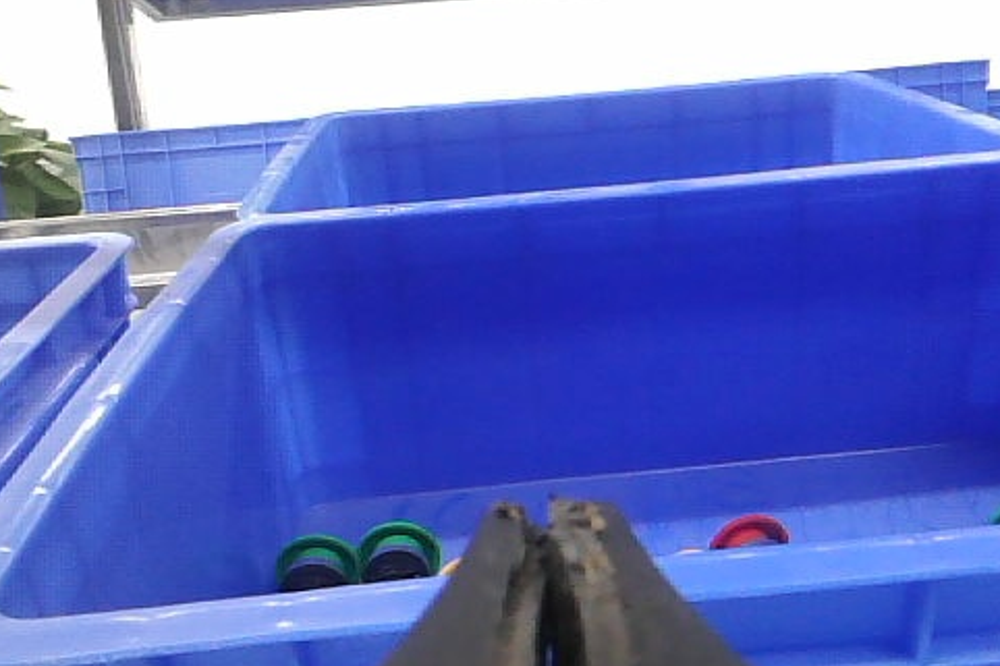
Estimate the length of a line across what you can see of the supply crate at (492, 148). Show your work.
Actual size ~ 43.1 cm
Edges: (270, 167), (959, 107)
Apparent size = sqrt((959 - 270)**2 + (167 - 107)**2) = 692 px
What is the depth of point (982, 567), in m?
0.209
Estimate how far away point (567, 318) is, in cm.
51.6
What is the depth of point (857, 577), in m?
0.209
